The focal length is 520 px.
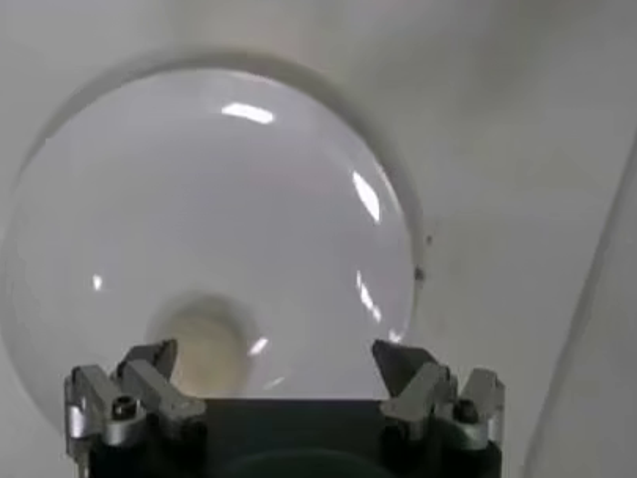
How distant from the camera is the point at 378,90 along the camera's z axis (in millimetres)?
423

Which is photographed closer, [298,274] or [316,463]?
[316,463]

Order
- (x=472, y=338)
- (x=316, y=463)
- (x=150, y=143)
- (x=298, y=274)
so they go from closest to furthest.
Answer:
(x=316, y=463) → (x=150, y=143) → (x=298, y=274) → (x=472, y=338)

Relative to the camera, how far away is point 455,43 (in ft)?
1.42

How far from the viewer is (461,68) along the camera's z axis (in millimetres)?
437

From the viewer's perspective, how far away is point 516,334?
18.63 inches

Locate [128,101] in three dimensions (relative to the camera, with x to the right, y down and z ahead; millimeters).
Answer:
(-139, -100, 358)

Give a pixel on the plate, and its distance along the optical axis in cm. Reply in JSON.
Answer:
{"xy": [217, 191], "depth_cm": 39.4}

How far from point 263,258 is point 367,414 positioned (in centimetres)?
25.8

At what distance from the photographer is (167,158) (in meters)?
0.38

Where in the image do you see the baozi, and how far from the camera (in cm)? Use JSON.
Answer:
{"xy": [203, 351], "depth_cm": 38.9}

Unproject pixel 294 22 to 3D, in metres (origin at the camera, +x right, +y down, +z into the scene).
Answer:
(-0.019, -0.170, 0.402)

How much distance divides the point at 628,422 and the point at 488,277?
19.3 centimetres

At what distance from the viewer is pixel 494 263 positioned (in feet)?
1.52

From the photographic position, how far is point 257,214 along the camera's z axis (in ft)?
1.32

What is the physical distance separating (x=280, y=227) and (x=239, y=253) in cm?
3.9

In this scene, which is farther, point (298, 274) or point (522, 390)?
point (522, 390)

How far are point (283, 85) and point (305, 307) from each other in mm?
175

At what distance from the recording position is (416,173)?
43.8cm
